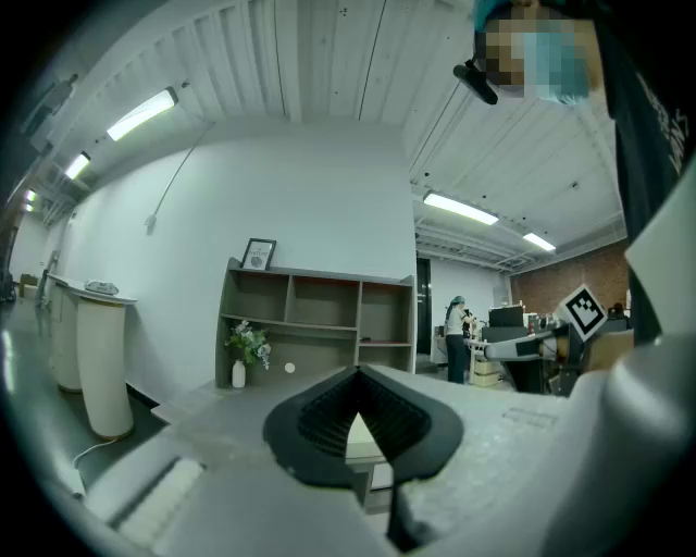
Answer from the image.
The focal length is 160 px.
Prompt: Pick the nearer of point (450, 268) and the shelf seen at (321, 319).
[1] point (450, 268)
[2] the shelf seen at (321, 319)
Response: 2

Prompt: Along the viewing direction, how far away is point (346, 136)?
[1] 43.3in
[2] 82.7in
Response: 1

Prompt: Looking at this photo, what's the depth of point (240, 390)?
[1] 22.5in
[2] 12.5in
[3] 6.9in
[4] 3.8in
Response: 1

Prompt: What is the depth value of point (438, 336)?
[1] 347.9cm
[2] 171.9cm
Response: 1

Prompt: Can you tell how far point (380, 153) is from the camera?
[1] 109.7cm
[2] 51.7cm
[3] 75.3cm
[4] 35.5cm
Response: 1

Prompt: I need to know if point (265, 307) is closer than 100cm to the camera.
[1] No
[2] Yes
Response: 2

